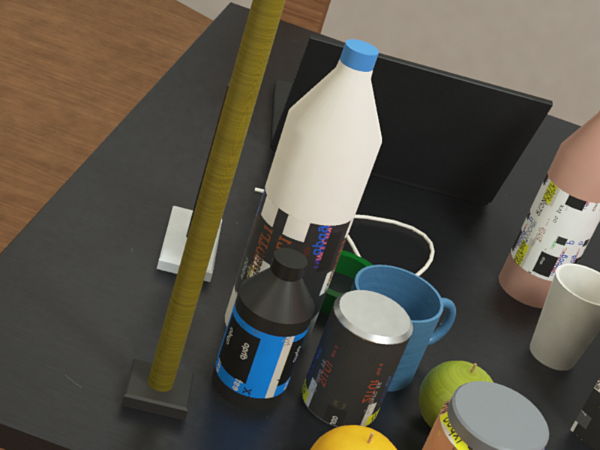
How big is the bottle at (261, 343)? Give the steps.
True size ≈ 15.4 cm
Edge pixels: (240, 407), (293, 250)
Size in pixels = √((293 - 240)² + (407 - 250)²) = 166 px
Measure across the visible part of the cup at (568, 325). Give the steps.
True size ≈ 11.6 cm
Edge pixels: (553, 368), (589, 268)
Size in pixels = √((589 - 553)² + (368 - 268)²) = 106 px
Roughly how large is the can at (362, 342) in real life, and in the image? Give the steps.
True size ≈ 12.7 cm
Edge pixels: (330, 425), (382, 294)
Size in pixels = √((382 - 330)² + (425 - 294)²) = 141 px
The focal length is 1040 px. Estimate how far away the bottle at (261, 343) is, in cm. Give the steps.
Distance = focal length · true size / size in pixels = 1040 · 15.4 / 166 = 96.5 cm
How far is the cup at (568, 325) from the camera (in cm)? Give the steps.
Distance = focal length · true size / size in pixels = 1040 · 11.6 / 106 = 113.8 cm
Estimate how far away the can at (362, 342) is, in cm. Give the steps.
Distance = focal length · true size / size in pixels = 1040 · 12.7 / 141 = 93.7 cm
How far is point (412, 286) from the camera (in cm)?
104.9
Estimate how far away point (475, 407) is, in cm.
83.6
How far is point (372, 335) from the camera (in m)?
0.898
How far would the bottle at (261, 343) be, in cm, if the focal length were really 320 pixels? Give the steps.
Distance = focal length · true size / size in pixels = 320 · 15.4 / 166 = 29.7 cm
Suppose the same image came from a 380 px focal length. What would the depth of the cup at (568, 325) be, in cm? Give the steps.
Distance = focal length · true size / size in pixels = 380 · 11.6 / 106 = 41.6 cm
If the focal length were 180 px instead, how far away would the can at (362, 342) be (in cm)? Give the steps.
Distance = focal length · true size / size in pixels = 180 · 12.7 / 141 = 16.2 cm
